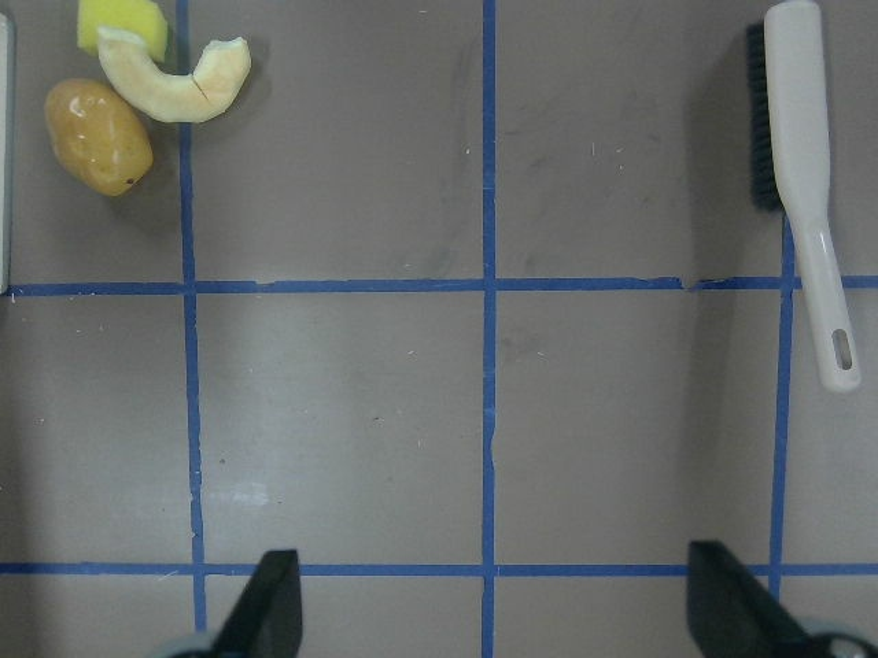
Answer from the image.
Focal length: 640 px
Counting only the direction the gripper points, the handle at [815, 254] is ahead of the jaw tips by 29.6 cm.
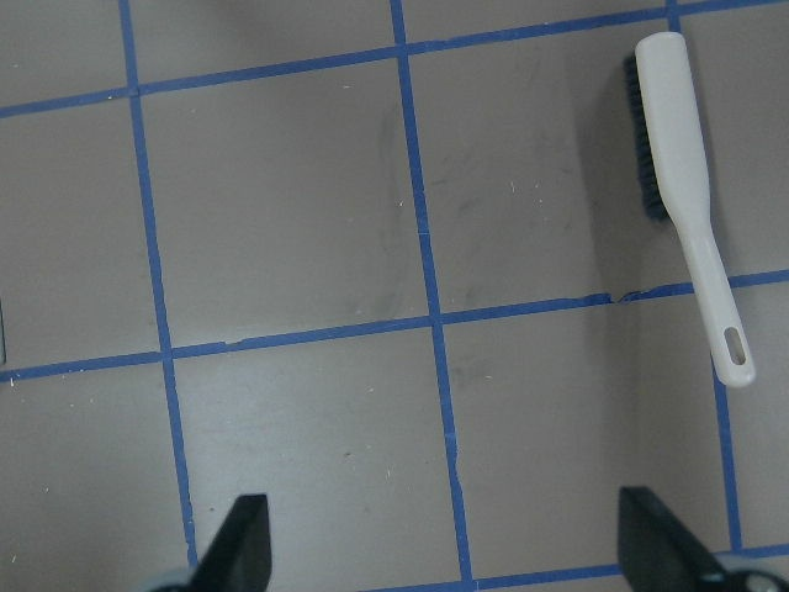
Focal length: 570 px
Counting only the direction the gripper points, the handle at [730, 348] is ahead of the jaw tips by 25.6 cm.
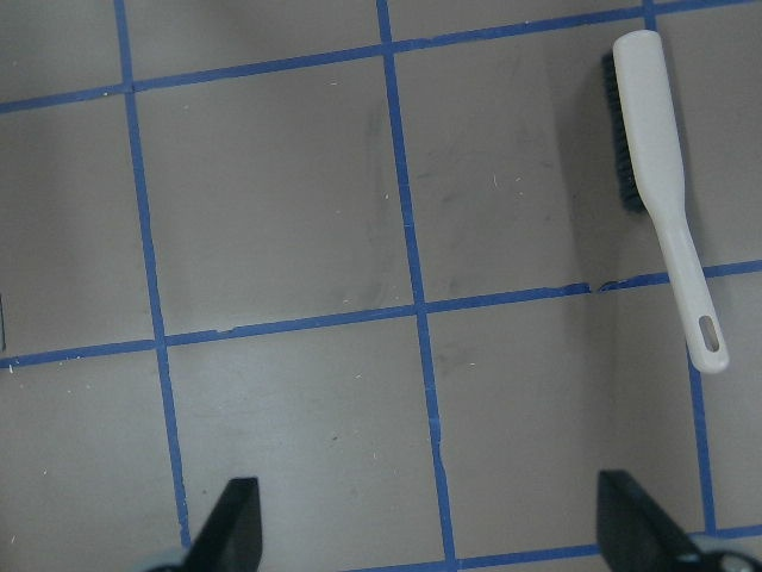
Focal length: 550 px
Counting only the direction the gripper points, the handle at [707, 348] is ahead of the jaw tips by 25.2 cm.
